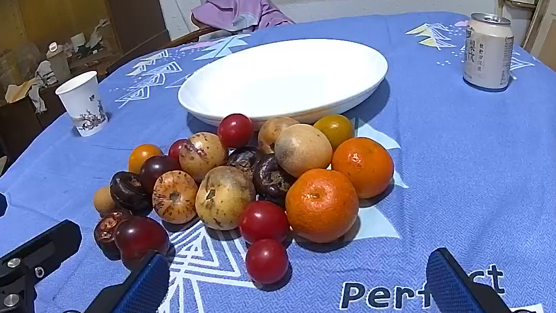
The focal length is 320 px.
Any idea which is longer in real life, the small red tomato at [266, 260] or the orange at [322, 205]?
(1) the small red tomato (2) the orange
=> 2
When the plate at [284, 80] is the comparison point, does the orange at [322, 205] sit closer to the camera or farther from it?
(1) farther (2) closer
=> 2
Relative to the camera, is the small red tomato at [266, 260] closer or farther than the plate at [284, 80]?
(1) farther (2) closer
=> 2
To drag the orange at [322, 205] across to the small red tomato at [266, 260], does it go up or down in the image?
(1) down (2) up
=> 1
